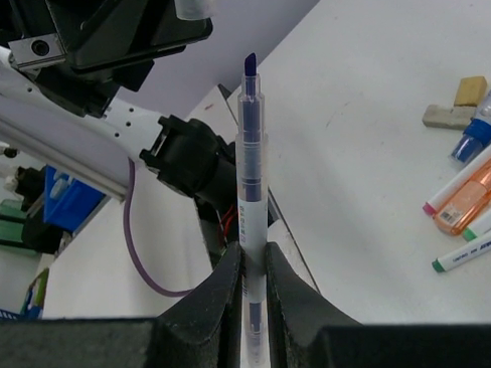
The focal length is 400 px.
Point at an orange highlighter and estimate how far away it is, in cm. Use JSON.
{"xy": [471, 198], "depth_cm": 33.2}
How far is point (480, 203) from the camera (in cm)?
32.9
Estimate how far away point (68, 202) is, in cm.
104.2
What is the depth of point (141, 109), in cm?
47.0
